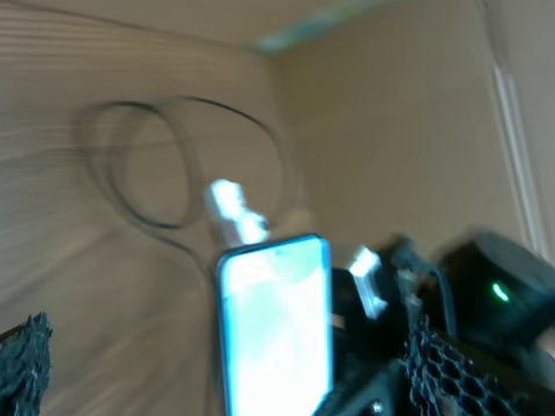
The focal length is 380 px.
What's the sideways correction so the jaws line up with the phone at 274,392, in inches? 0.8 inches right.
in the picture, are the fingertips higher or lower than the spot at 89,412 Higher.
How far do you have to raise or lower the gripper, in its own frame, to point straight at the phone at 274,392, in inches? 3.2 inches down.
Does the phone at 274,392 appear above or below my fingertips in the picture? Below.
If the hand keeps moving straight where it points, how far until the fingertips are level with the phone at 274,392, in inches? Around 1.9 inches.
